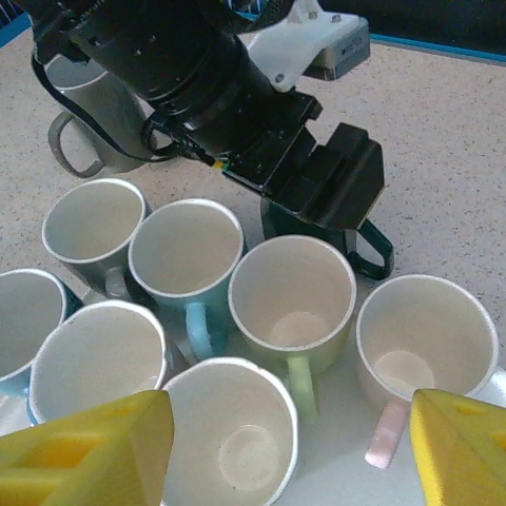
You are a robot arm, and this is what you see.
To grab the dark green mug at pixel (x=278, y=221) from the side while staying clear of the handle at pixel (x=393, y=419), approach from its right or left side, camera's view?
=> Left
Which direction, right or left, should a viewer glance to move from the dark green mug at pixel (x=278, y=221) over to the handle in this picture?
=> Right
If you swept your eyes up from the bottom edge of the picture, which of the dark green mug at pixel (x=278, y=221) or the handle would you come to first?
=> The handle
